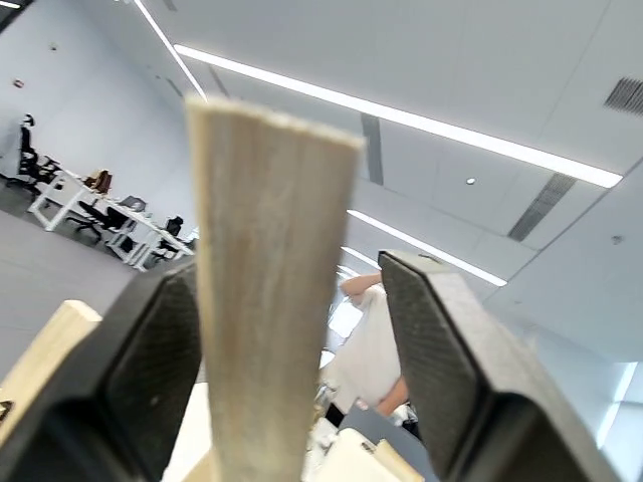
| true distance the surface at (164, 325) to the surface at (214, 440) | 3.3 cm |
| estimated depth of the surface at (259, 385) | 6.9 cm |
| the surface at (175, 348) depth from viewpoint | 7.0 cm |
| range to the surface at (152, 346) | 6.2 cm |
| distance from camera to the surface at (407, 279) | 7.4 cm |
